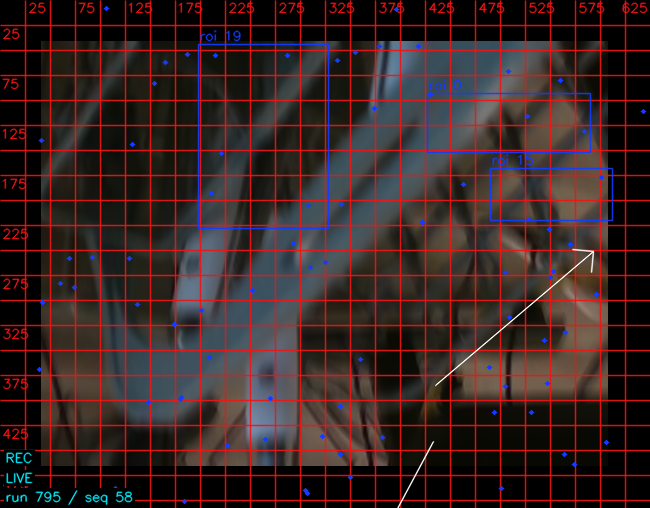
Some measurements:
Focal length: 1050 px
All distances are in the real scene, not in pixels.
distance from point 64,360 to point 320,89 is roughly 145.8 centimeters
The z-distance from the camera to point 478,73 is 17.4 centimeters.
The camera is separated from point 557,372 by 191.6 centimeters.
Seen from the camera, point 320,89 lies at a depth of 31.1 centimeters.
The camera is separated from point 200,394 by 24.4 centimeters.
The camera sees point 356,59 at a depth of 31.7 centimeters.
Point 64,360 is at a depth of 169.4 centimeters.
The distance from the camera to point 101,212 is 31.9 centimeters.
